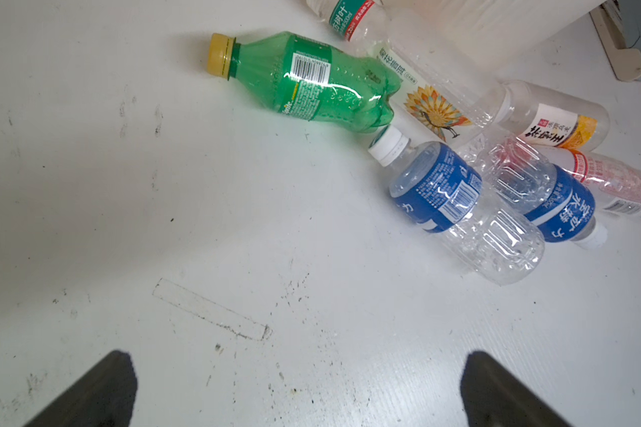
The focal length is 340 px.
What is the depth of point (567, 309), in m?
0.35
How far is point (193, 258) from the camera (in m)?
0.25
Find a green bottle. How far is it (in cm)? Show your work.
Position in the image: (305, 80)
Edges: (210, 49), (389, 105)
Size in pixels = sqrt((389 - 210)^2 + (105 - 49)^2) = 188 px
Physical size ≈ 15.0 cm
Distance = focal length * physical size / size in pixels = 340 * 15.0 / 188 = 27.1 cm
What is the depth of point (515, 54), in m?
0.37
